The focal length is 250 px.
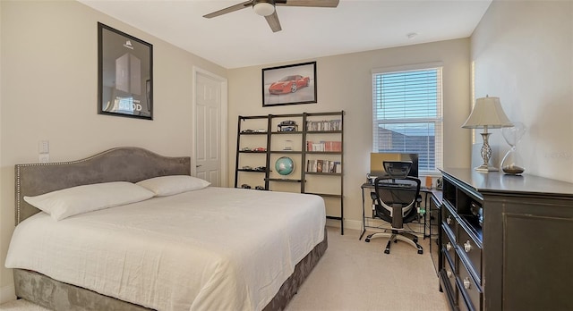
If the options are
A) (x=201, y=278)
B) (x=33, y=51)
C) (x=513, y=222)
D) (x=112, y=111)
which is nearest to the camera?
(x=513, y=222)

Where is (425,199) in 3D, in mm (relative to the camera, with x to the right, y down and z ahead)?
(1880, 598, 3410)

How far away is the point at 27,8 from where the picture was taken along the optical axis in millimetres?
2189

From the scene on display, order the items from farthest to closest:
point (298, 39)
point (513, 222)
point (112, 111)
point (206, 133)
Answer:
point (206, 133) > point (298, 39) > point (112, 111) > point (513, 222)

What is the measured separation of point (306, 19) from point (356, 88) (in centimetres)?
143

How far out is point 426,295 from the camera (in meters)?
2.15

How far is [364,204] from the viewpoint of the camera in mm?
3893

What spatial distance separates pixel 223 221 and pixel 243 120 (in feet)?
10.0

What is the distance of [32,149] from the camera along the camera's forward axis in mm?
2240

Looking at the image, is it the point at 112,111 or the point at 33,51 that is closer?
the point at 33,51

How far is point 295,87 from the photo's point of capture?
4.28m

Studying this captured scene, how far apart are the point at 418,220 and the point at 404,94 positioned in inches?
72.4

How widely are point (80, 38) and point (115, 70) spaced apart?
0.41m

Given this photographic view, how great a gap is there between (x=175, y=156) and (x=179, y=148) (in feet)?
0.49

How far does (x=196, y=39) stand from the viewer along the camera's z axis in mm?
3502

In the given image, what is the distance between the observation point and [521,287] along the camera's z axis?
103 centimetres

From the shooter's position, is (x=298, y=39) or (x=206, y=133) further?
(x=206, y=133)

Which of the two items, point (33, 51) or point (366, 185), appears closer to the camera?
point (33, 51)

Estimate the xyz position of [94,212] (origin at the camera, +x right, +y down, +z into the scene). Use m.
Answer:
(-1.61, 0.48, 2.11)

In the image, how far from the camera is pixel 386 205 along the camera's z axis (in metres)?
3.14

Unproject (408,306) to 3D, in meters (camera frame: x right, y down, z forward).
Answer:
(0.97, 1.20, 2.00)

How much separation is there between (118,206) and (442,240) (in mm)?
2865

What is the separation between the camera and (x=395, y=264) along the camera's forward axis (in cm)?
272
